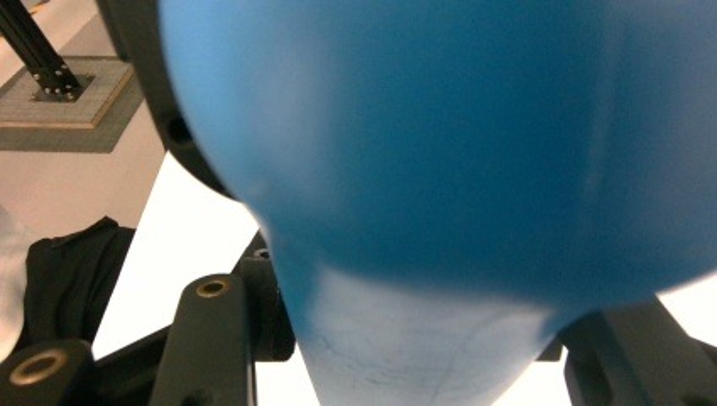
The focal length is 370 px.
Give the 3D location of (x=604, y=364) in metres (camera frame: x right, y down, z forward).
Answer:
(0.041, 0.027, 0.061)

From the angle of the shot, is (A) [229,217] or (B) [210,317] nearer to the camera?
(B) [210,317]

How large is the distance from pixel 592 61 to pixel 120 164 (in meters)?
1.383

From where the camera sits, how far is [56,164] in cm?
117.0

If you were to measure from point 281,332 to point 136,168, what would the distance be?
4.226ft

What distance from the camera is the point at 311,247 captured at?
48mm

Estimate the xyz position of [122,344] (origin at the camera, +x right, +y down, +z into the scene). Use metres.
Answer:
(-0.149, 0.090, 0.231)

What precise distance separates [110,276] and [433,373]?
0.397 metres

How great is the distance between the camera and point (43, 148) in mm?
1215

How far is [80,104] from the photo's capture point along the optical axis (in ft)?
4.331

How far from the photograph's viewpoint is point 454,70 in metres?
0.036

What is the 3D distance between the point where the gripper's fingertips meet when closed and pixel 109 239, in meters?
0.382

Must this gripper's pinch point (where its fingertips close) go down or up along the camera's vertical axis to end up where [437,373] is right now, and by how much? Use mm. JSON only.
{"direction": "down", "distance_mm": 27}

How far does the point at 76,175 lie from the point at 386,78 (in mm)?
1419

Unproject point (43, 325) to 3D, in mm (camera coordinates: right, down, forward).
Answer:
(-287, 112, 333)

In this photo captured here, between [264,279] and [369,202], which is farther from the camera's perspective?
[264,279]

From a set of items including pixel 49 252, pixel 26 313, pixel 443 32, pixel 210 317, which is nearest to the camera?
pixel 443 32

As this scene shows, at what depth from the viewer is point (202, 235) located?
0.923ft

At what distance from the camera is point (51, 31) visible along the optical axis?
1634 millimetres

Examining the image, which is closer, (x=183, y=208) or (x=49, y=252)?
(x=183, y=208)

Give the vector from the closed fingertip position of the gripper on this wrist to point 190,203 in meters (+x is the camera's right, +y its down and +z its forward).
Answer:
(-0.146, -0.005, 0.189)

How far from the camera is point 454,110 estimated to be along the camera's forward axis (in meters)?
0.037

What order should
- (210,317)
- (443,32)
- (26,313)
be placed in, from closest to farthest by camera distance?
(443,32) < (210,317) < (26,313)

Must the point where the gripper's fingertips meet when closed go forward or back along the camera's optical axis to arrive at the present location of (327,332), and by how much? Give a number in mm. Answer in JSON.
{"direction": "back", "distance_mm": 46}

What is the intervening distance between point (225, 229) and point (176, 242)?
0.121ft

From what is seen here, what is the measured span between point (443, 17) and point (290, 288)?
4.6cm

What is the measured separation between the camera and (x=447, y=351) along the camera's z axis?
6.3 centimetres
